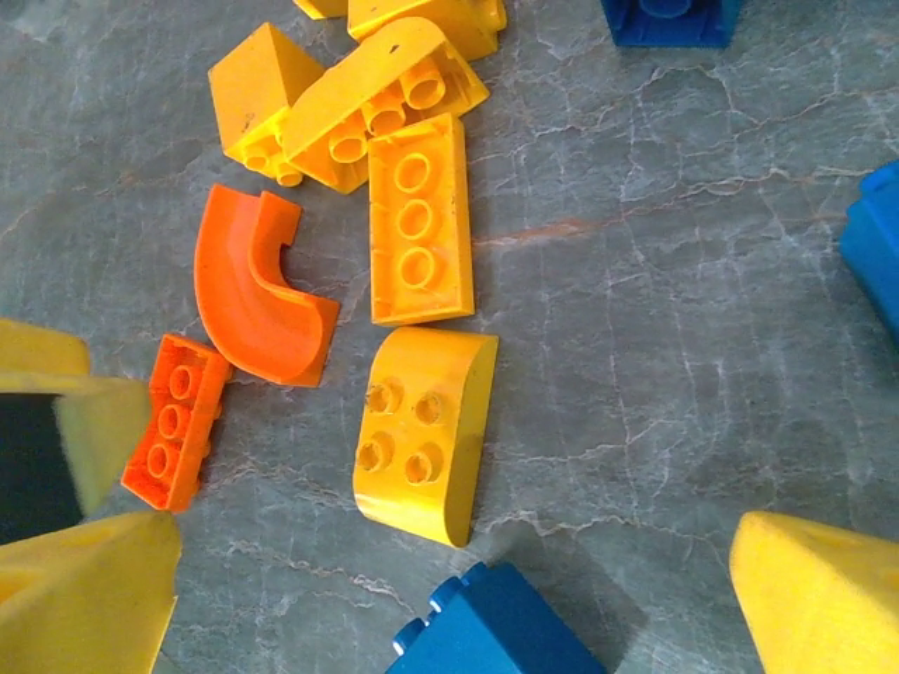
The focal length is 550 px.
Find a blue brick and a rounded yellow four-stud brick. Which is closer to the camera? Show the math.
Blue brick: at (492, 632), depth ≈ 12.6 cm
Rounded yellow four-stud brick: at (422, 435), depth ≈ 15.3 cm
Compare the depths: 12.6 < 15.3
Closer: blue brick
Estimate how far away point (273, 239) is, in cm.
20.4
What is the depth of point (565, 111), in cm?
16.7
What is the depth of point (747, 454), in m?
0.132
